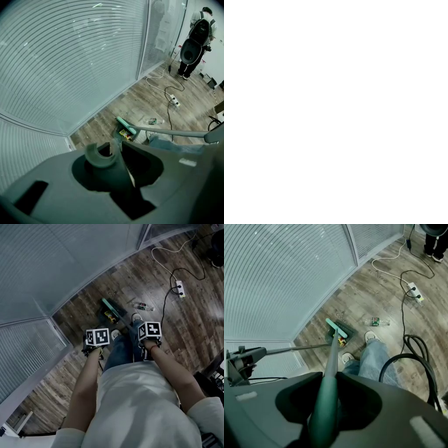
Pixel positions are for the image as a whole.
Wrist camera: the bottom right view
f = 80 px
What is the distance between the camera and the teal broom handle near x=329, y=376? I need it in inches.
3.6 in

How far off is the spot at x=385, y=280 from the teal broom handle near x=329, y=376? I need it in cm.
93.8 cm

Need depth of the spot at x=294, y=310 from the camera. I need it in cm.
67.2 cm

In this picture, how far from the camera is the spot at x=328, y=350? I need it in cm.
78.3 cm

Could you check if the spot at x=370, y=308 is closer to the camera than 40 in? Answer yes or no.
yes

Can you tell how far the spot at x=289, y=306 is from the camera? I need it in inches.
23.3 in

